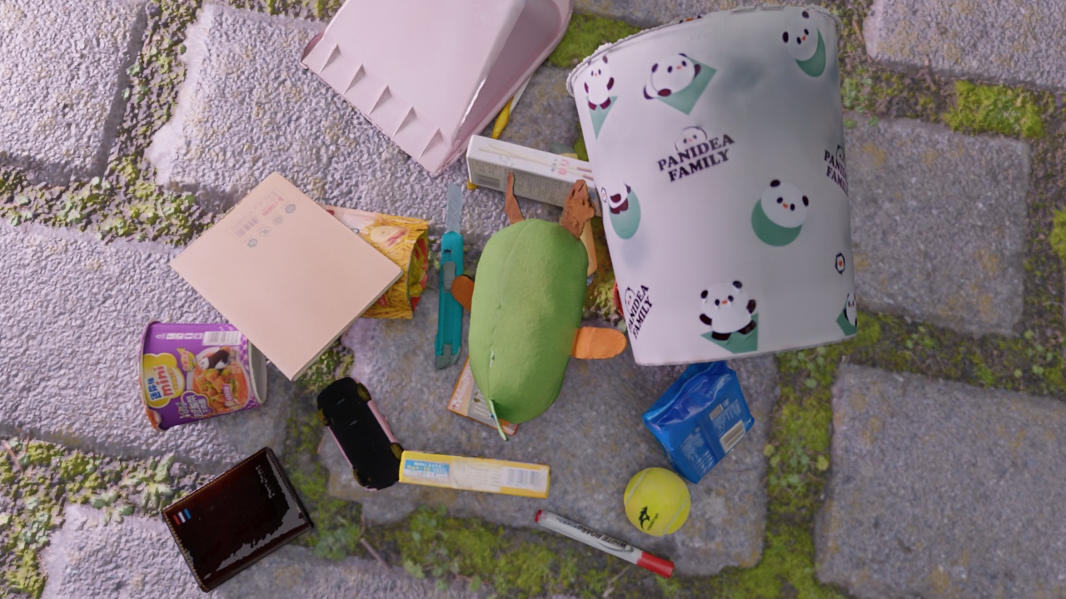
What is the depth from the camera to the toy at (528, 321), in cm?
72.1
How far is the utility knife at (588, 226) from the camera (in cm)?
82.5
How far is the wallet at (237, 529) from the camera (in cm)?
77.0
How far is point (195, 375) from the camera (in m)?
0.71
